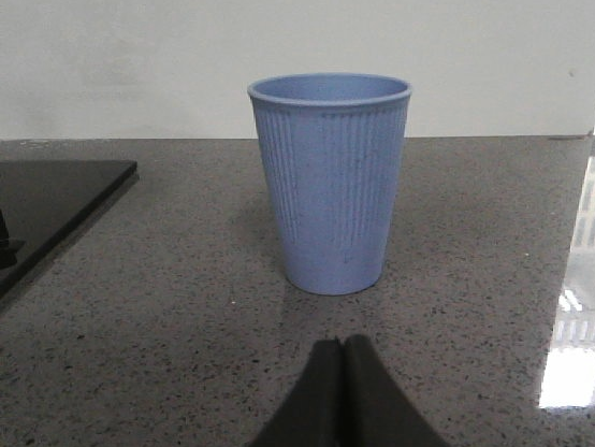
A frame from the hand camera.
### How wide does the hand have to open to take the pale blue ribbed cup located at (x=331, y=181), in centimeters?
~6.5 centimeters.

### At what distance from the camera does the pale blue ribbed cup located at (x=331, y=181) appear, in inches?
~9.6 inches.

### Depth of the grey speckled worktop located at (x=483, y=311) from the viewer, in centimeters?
~27.6 centimeters.

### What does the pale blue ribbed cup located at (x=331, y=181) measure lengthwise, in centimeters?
~12.4 centimeters.

